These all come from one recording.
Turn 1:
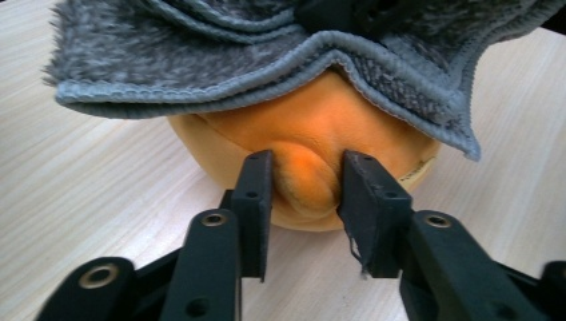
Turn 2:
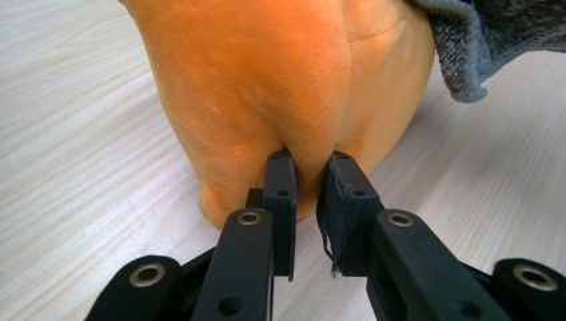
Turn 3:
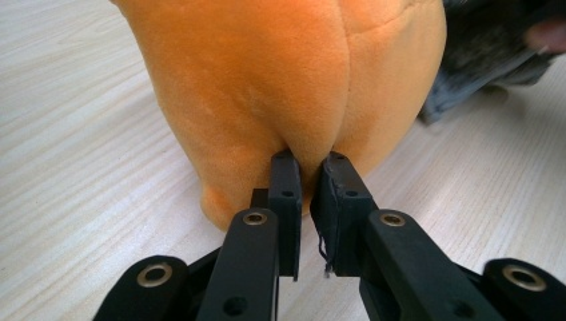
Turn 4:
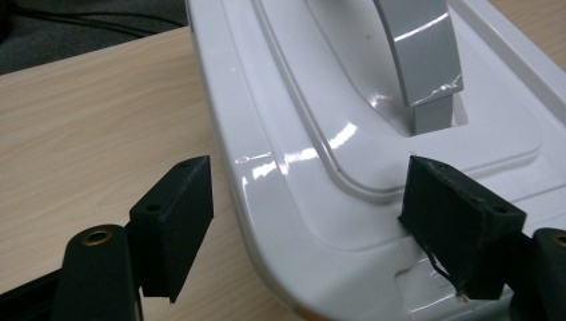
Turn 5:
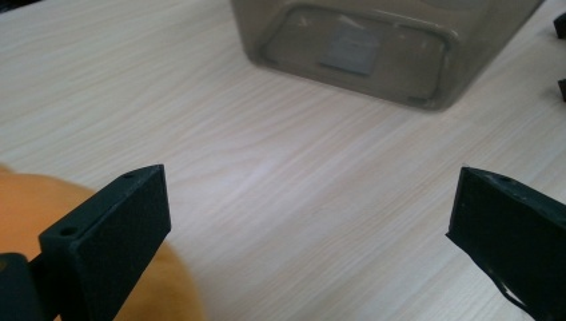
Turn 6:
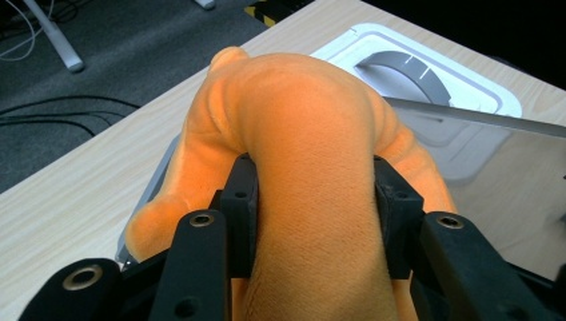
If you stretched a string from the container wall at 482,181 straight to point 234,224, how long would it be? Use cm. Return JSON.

{"estimate_cm": 30.0}

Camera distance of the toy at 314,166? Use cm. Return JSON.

{"estimate_cm": 8.6}

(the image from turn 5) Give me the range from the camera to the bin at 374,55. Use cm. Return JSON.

{"estimate_cm": 28.0}

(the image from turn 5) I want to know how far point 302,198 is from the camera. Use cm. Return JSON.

{"estimate_cm": 20.4}

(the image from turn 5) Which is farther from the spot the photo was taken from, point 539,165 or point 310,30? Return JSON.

{"estimate": "point 310,30"}

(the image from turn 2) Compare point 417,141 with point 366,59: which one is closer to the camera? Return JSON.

{"estimate": "point 366,59"}

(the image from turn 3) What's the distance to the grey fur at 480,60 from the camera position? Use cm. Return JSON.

{"estimate_cm": 16.0}

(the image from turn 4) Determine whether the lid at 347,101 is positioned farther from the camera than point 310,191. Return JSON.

{"estimate": true}

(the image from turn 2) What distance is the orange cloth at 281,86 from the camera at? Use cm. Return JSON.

{"estimate_cm": 9.3}

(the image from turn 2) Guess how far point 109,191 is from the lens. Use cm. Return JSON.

{"estimate_cm": 14.7}

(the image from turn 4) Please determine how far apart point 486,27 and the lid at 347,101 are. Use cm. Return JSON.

{"estimate_cm": 10.3}

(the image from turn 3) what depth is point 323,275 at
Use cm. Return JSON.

{"estimate_cm": 12.8}

